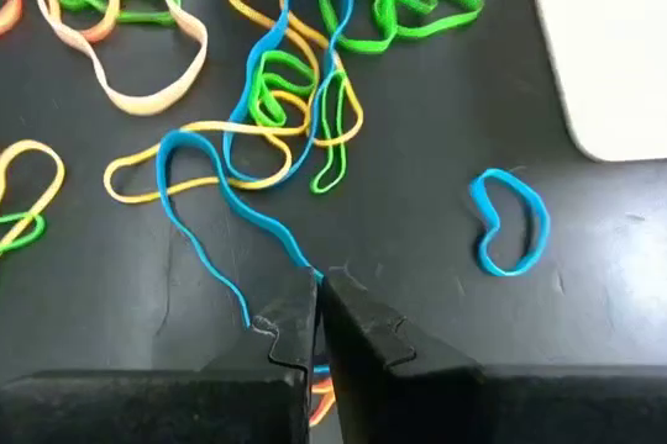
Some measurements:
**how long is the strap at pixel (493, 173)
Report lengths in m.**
around 0.063 metres

